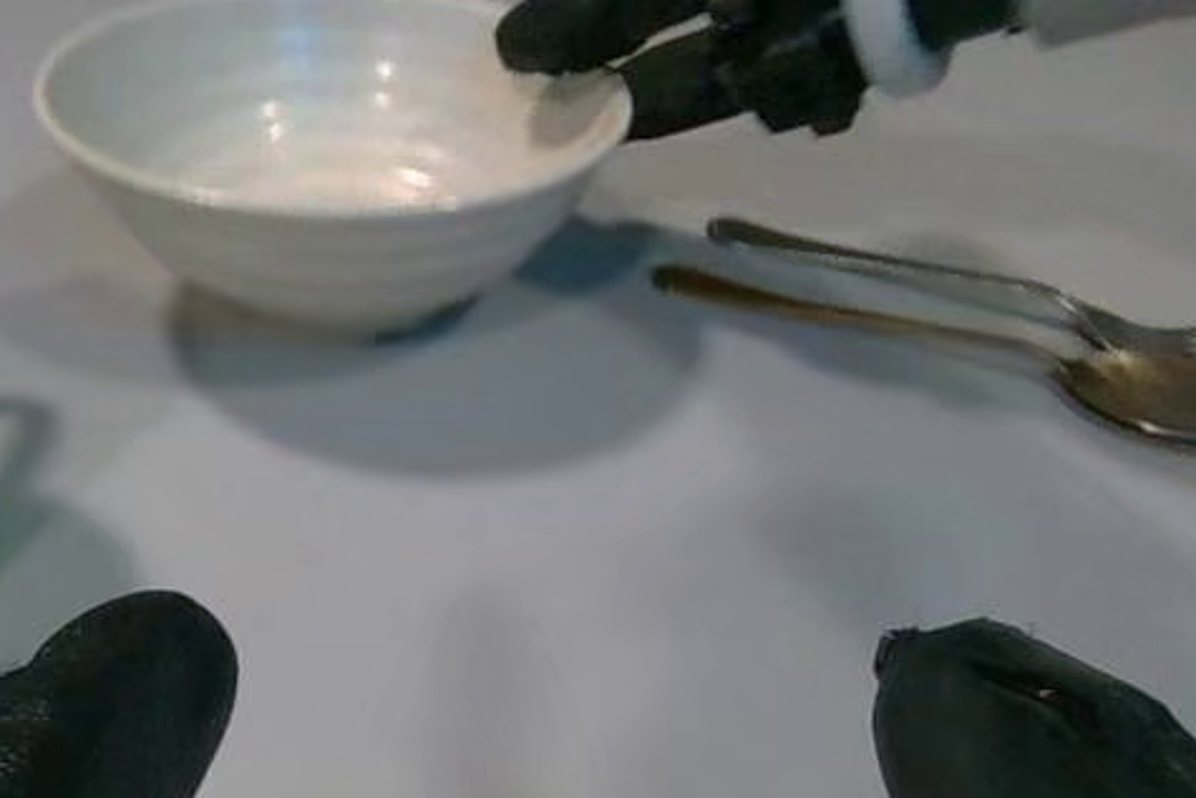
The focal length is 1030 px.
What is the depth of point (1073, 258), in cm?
34.8
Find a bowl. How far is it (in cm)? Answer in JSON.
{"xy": [323, 149], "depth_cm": 33.3}
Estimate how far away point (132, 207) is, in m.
0.243
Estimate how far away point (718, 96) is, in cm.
26.6
